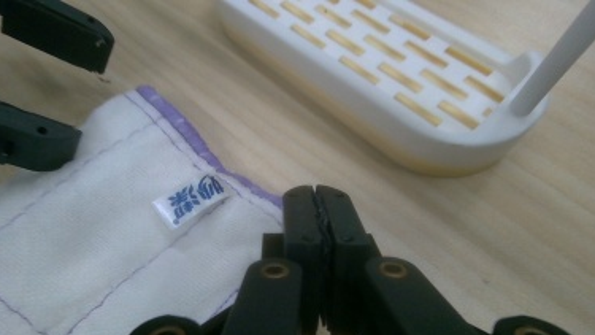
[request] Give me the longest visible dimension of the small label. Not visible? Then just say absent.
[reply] Somewhere around 2.2 cm.
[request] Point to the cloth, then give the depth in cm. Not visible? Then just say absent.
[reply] column 64, row 262, 12.9 cm
